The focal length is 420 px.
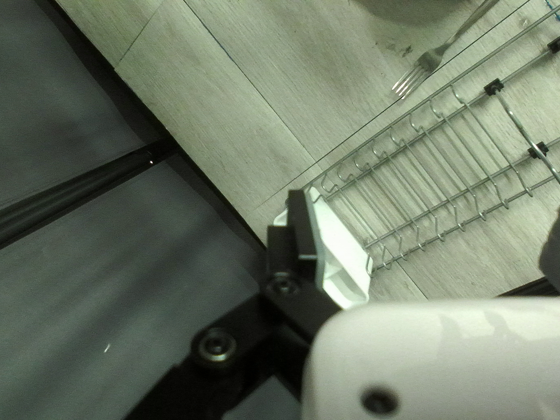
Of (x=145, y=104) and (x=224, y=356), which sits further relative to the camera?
(x=145, y=104)

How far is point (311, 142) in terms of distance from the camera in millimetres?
587

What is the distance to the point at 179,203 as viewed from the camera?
67.9cm

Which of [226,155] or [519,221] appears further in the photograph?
[226,155]

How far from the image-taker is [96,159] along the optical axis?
2.042 feet

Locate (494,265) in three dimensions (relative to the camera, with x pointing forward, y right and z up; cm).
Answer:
(57.3, 28.5, -7.3)

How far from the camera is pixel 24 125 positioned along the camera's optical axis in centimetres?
55.1

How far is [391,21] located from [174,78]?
30.8cm

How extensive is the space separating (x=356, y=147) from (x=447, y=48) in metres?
0.156

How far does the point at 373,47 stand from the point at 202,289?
1.292 feet

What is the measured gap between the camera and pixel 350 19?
1.670 feet

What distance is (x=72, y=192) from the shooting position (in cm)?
54.9

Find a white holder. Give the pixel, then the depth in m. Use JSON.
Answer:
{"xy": [343, 261], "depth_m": 0.539}

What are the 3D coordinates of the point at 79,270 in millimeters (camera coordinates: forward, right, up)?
(495, -242, -73)

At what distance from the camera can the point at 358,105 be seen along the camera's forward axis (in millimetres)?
547

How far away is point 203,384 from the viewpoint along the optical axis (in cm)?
9.0

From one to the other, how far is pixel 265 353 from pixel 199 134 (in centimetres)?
56.9
